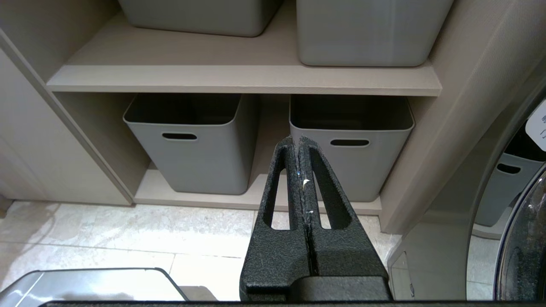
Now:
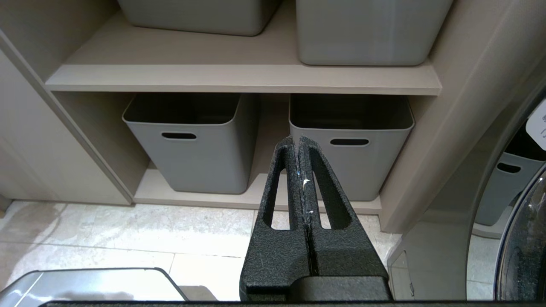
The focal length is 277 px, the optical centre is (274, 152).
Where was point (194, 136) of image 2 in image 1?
[195, 137]
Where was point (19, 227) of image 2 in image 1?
[19, 227]
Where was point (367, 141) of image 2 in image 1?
[367, 142]
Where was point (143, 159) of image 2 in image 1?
[144, 159]
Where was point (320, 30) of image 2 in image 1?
[320, 31]
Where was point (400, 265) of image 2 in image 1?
[400, 266]
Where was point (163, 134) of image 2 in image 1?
[163, 135]
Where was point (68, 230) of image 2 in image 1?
[68, 230]
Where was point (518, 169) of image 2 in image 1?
[518, 169]
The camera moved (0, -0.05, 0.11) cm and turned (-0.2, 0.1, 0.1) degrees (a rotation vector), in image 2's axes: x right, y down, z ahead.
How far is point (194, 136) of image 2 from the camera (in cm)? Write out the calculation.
In image 1: (195, 137)
Lens distortion: small
Without the rotation = (195, 137) rotated by (0.2, -0.1, -0.1) degrees = (194, 136)
Parallax in x = 194 - 194 = 0 px, too small to triangulate
Estimated depth: about 61.5 cm
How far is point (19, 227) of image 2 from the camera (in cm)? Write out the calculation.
In image 1: (19, 227)
Lens distortion: too large to triangulate
Estimated depth: about 79.3 cm
